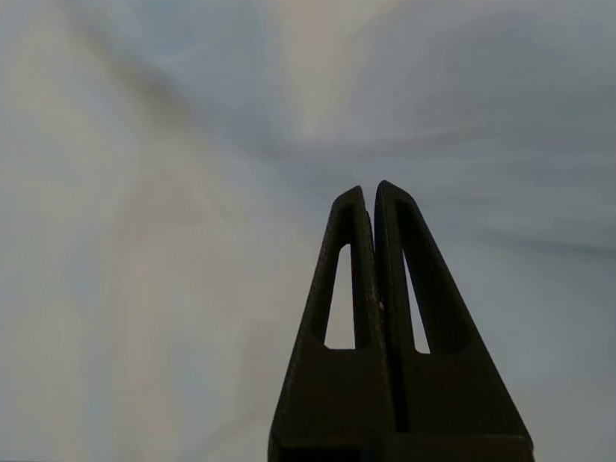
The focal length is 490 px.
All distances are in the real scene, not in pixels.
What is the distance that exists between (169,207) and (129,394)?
5.01 inches

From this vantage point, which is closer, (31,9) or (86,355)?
(86,355)

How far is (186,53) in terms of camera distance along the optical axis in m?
0.392

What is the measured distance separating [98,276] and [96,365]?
0.059m

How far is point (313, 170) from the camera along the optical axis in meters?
0.311

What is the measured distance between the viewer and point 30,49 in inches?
17.24

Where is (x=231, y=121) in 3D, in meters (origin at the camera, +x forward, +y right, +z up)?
(0.354, -0.055, 0.080)

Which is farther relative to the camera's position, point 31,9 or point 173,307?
point 31,9

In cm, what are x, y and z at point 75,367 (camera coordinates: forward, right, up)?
(30.7, -14.5, -8.5)

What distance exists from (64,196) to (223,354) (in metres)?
0.170

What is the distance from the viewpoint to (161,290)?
32.7cm

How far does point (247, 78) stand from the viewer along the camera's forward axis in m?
0.353

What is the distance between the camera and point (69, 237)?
1.142ft

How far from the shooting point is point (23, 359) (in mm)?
311

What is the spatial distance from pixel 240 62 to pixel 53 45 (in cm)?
19.5

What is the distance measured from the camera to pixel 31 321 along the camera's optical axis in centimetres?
32.1

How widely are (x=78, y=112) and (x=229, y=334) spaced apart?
23.0cm

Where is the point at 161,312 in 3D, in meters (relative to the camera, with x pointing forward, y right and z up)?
(0.322, -0.096, -0.053)

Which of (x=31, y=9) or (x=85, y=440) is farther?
(x=31, y=9)

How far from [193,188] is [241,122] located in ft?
0.193

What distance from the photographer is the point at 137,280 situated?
0.329 metres
